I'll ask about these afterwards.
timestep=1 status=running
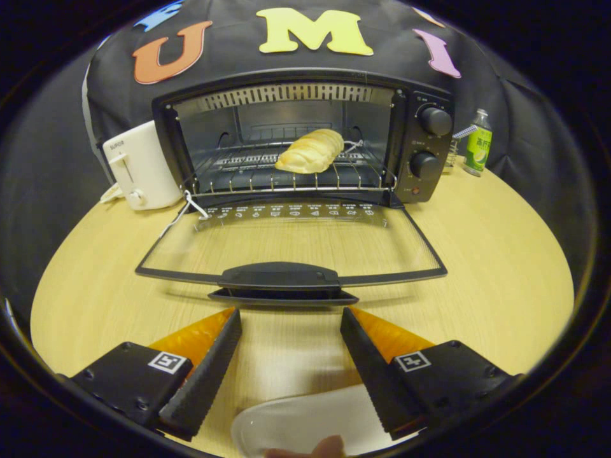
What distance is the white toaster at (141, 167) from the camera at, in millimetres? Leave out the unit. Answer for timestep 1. 211
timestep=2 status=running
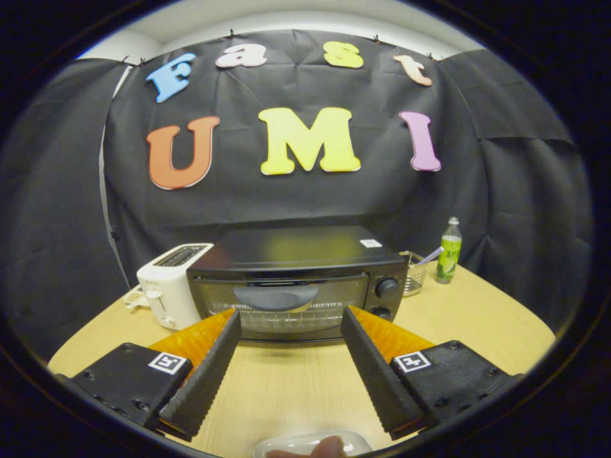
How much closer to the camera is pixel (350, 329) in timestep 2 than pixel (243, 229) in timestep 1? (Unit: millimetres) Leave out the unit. 108
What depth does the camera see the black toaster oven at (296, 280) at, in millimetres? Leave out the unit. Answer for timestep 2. 250
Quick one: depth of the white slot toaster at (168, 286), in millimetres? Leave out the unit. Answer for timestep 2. 284
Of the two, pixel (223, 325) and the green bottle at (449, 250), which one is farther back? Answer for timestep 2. green bottle at (449, 250)
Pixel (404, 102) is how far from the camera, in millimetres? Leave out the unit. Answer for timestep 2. 680
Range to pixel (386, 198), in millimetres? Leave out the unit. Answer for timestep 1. 242
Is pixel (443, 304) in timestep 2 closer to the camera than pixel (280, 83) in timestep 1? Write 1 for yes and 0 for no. 0
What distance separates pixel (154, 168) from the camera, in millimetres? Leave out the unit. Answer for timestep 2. 612
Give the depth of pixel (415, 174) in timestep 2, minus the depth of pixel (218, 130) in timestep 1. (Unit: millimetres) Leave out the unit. 416
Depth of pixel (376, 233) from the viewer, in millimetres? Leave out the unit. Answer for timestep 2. 714
